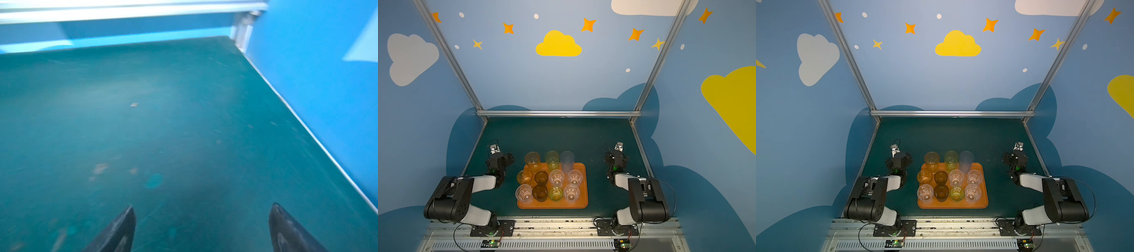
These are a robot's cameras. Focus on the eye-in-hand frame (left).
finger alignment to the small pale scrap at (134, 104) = left 10cm / up 0cm
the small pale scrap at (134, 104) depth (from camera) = 25cm
